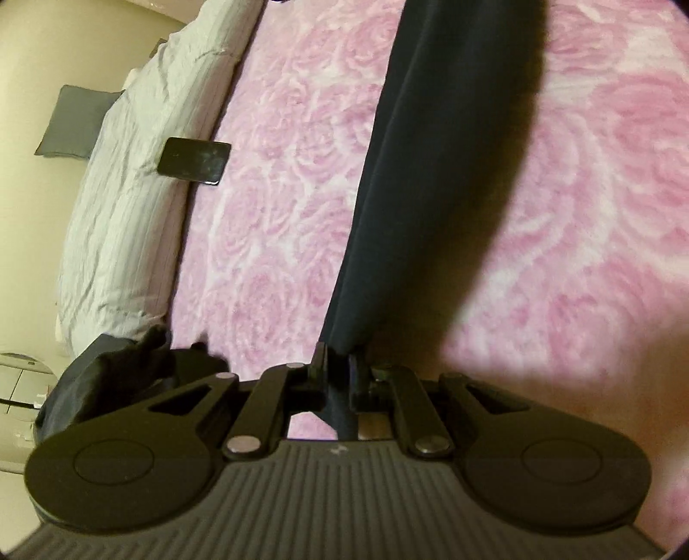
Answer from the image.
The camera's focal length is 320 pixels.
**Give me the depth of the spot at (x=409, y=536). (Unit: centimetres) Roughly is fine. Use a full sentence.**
The depth of the spot at (x=409, y=536) is 3 cm.

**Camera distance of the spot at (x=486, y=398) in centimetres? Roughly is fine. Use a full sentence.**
In camera coordinates, the spot at (x=486, y=398) has a depth of 8 cm.

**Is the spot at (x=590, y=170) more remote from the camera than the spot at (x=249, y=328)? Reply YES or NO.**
NO.

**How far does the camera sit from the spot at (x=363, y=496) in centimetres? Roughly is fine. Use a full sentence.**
In this image, the depth of the spot at (x=363, y=496) is roughly 4 cm.

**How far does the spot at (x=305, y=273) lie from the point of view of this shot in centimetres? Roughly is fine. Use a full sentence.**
The scene depth at the spot at (x=305, y=273) is 27 cm.

